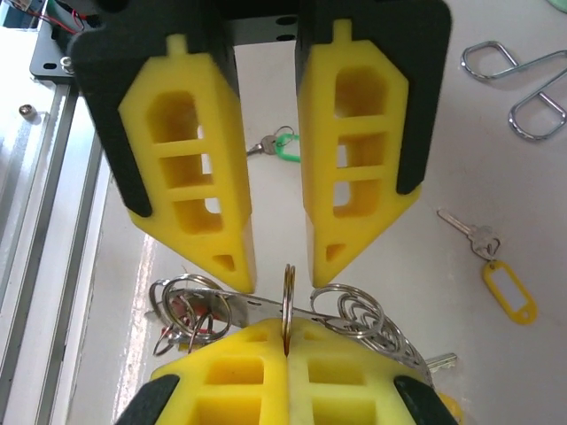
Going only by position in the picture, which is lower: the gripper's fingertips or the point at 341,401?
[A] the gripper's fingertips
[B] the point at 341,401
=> B
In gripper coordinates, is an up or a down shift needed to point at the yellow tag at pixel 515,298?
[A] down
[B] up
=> A
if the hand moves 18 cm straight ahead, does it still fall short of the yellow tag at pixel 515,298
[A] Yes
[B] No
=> B
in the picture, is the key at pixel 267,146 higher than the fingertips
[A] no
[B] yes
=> B
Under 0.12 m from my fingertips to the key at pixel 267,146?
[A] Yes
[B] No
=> B
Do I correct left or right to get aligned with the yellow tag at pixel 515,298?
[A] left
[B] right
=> B
